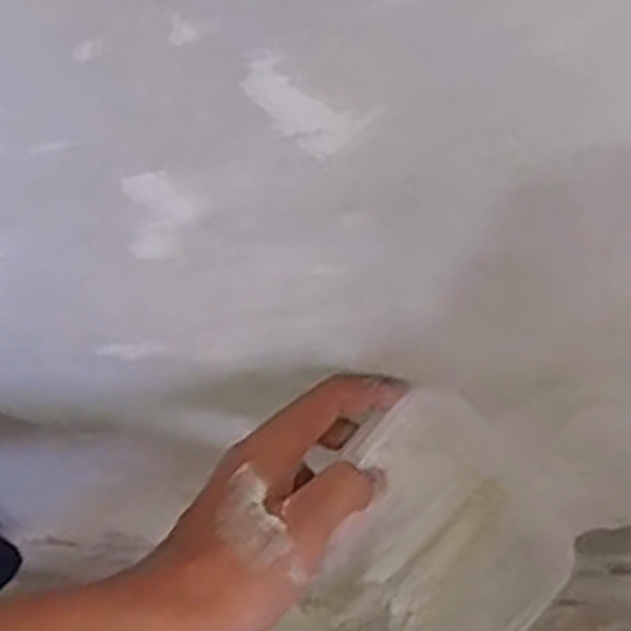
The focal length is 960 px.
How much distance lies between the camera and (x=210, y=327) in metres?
0.425

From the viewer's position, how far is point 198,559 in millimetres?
392

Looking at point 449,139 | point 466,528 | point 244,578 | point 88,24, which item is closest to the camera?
point 88,24

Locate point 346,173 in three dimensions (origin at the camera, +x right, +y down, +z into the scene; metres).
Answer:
(0.010, -0.046, 0.316)

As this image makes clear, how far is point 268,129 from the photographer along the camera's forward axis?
29.6 centimetres

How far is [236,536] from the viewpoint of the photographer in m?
0.391

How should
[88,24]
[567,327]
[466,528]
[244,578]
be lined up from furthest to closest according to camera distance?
[466,528] > [567,327] > [244,578] > [88,24]

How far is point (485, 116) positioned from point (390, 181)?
1.67 inches

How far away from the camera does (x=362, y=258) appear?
0.371 metres

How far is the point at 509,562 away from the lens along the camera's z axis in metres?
0.468

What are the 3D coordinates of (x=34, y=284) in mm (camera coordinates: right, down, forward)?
(-115, -13, 388)

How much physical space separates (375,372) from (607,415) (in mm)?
139

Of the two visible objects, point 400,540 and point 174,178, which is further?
point 400,540

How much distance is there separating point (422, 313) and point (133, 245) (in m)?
0.131

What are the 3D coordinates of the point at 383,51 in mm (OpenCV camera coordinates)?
(18, -72, 267)

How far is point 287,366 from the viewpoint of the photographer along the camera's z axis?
46.6 centimetres

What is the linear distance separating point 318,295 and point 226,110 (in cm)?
12.5

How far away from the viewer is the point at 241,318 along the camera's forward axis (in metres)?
0.415

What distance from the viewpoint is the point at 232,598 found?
383 mm

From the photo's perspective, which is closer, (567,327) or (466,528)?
(567,327)

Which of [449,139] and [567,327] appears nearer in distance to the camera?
[449,139]

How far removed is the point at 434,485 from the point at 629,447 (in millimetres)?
140

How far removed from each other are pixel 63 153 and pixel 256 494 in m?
0.168
